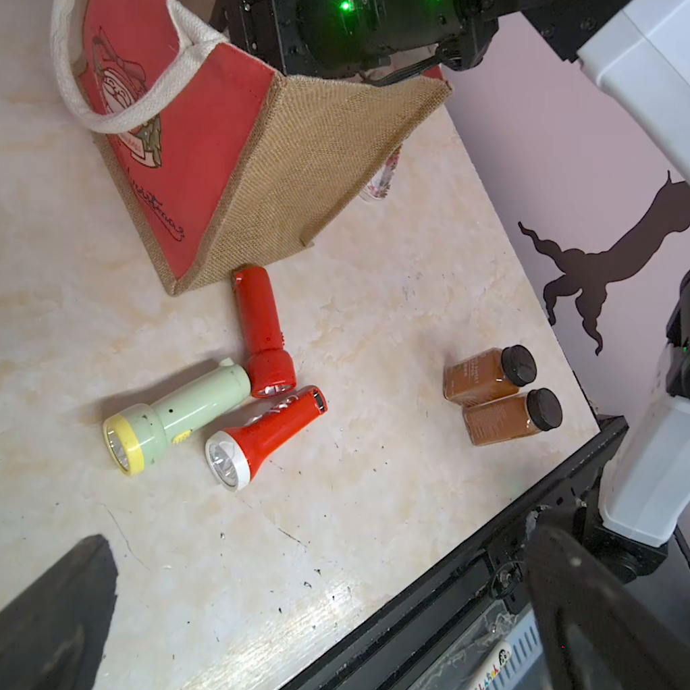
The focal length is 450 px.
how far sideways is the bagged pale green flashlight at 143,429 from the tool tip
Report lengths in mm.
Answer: 130 millimetres to the left
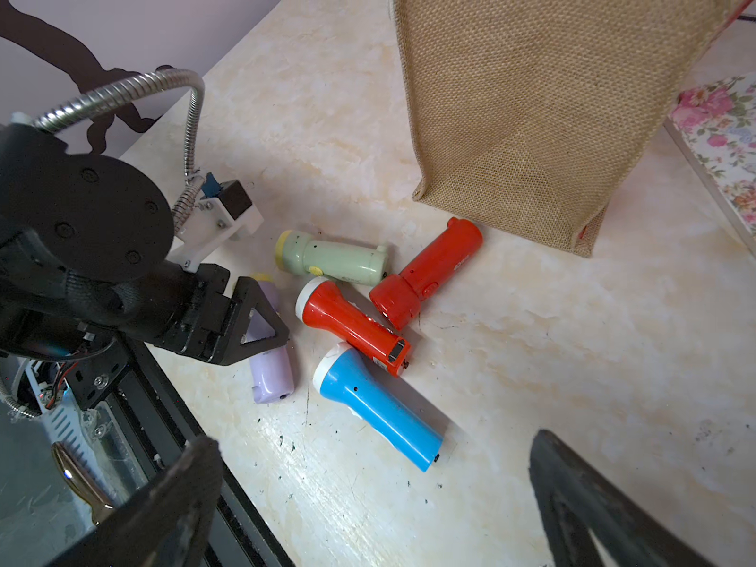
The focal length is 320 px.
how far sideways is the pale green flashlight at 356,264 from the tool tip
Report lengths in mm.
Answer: 21 millimetres to the left
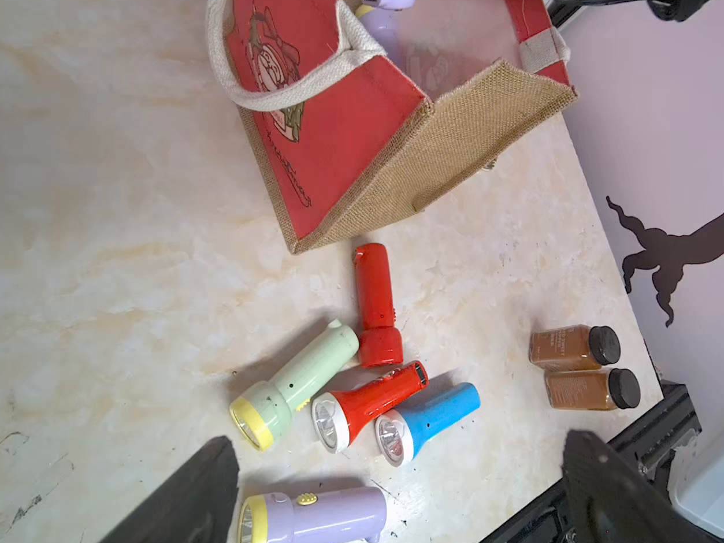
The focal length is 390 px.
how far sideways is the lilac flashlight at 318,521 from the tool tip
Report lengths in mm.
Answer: 64 millimetres to the left
